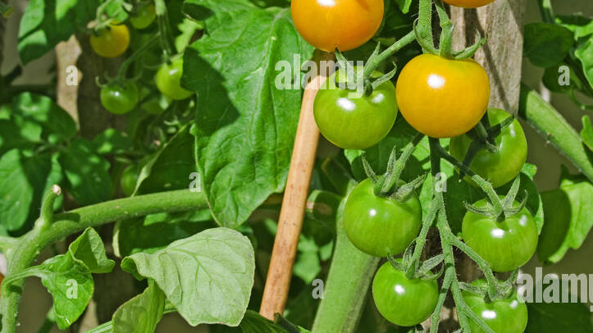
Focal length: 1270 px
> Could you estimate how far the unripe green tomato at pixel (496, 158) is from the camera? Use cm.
36.3
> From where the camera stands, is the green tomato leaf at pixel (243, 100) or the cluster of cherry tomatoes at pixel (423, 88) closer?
cluster of cherry tomatoes
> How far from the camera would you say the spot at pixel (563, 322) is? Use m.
0.475
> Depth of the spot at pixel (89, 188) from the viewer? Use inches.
18.3
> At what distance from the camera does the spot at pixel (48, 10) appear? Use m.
0.472
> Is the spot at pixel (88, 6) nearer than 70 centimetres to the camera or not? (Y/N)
Y.
